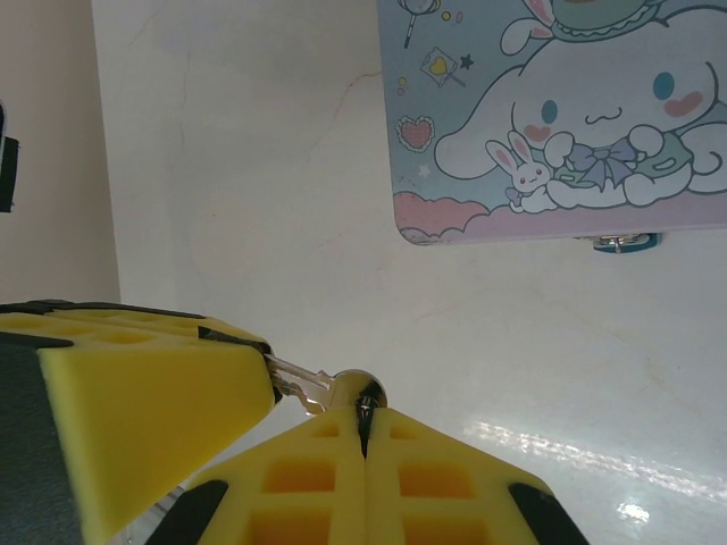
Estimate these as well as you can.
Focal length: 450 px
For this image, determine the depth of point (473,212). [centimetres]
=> 18.5
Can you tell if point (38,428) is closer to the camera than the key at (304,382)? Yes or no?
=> yes
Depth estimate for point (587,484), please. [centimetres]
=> 24.0
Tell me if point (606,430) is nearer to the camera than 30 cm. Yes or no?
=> yes
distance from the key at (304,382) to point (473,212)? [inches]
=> 4.3
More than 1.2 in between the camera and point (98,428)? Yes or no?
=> yes
